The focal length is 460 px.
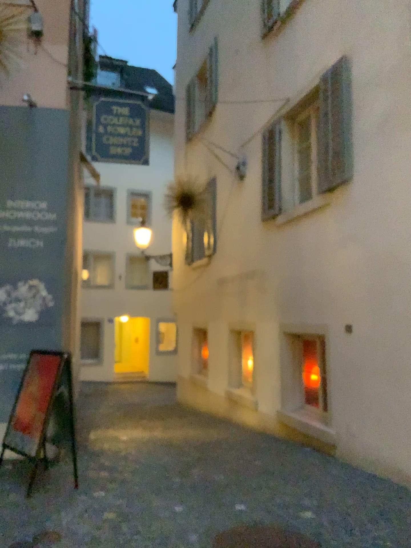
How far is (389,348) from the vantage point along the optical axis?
13.8 ft

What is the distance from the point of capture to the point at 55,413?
4.07 metres

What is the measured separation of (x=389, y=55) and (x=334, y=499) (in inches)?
154

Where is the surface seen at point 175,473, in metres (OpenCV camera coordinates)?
(-0.27, 1.93, 4.36)

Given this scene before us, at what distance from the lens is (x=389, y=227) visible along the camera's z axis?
421 cm

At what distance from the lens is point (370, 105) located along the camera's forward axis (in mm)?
4602

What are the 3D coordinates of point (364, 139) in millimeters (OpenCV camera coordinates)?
(1626, -1316, 4719)

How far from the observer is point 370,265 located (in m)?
4.48

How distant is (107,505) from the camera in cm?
351

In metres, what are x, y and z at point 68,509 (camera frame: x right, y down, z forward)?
(-1.00, 1.77, 3.38)

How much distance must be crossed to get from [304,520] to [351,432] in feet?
5.11

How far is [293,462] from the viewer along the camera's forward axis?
4.78 metres

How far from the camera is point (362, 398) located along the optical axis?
4.55 m

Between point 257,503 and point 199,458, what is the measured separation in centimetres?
129

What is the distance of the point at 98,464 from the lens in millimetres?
4473
